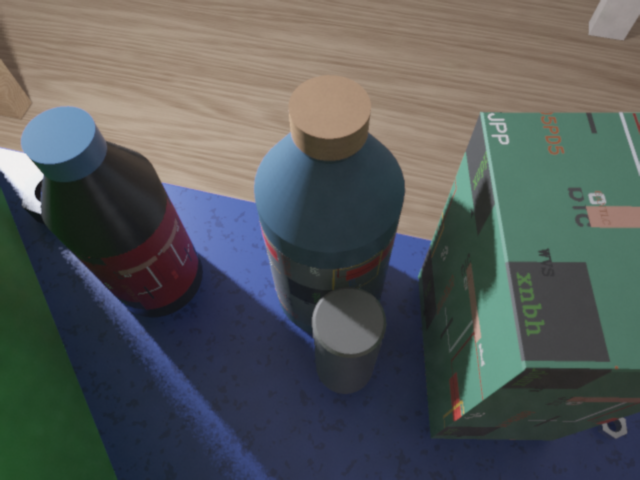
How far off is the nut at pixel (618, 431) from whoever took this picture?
29.0 cm
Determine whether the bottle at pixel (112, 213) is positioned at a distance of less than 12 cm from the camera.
no
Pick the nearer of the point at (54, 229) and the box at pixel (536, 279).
the box at pixel (536, 279)
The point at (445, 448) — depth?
29.2 cm
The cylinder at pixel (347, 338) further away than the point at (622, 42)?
no
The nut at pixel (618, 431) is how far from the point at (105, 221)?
29.2 cm
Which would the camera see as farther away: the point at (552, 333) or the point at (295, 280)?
the point at (295, 280)
